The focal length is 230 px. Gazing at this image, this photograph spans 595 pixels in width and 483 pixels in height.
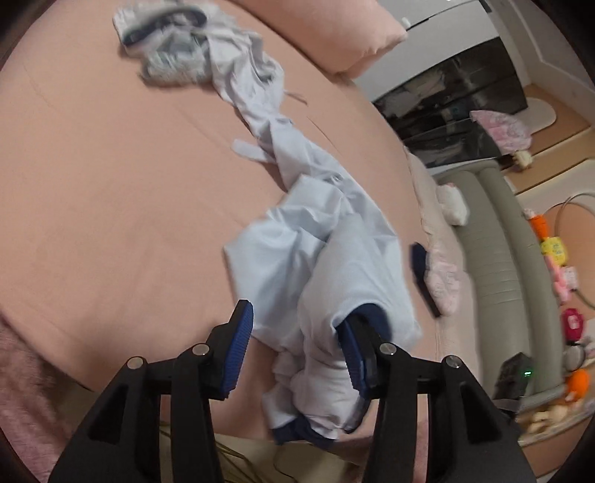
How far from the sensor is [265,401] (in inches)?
6.50

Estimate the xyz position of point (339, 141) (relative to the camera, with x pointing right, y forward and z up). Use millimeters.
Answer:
(105, 470, 241)

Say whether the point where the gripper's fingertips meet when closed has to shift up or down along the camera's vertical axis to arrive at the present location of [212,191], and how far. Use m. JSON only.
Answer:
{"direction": "up", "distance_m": 0.089}

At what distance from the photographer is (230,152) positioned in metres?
0.236

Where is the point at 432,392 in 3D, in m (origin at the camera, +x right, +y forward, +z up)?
(0.051, 0.060, -0.052)

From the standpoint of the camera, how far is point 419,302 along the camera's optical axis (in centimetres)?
51.2

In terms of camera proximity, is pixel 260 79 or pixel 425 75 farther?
pixel 425 75

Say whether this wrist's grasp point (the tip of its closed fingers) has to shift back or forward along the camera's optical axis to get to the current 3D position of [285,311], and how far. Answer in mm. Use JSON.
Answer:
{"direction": "forward", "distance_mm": 64}

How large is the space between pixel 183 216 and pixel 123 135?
0.104 metres

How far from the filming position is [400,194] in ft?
2.262

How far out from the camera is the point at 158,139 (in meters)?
0.176

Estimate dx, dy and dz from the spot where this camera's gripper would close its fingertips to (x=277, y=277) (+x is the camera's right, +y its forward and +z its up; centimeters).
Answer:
(-1.3, 7.4, 0.9)

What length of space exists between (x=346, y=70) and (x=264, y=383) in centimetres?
101.1

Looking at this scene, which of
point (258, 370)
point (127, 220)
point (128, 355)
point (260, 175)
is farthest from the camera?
point (260, 175)

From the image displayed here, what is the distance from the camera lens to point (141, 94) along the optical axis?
0.550 ft

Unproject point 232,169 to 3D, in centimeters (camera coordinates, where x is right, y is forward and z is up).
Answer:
(-6.4, 23.1, 8.5)

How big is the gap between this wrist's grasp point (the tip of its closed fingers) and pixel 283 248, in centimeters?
8.8

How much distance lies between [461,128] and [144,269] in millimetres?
2728

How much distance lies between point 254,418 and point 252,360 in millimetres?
55

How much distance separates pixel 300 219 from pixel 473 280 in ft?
3.873

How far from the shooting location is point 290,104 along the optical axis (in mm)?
378

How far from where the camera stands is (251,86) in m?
0.278

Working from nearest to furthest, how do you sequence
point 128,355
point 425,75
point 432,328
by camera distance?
point 128,355, point 432,328, point 425,75

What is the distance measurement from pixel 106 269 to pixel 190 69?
245 millimetres

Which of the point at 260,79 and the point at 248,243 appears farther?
the point at 260,79

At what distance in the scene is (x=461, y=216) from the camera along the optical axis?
105.8 cm

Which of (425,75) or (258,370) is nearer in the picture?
(258,370)
